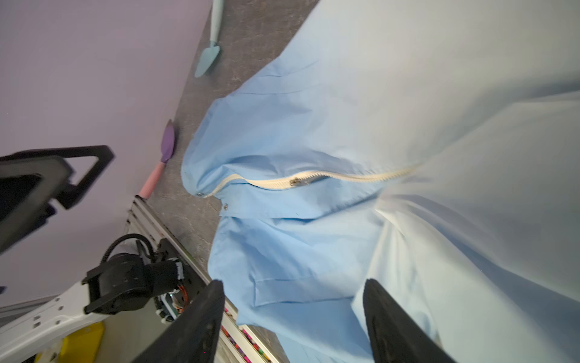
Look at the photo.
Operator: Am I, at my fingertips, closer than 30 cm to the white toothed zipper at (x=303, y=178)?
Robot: yes
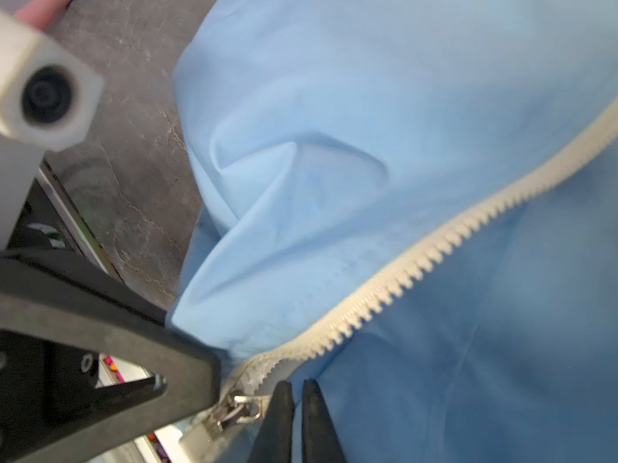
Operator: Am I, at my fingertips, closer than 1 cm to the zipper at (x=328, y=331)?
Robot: no
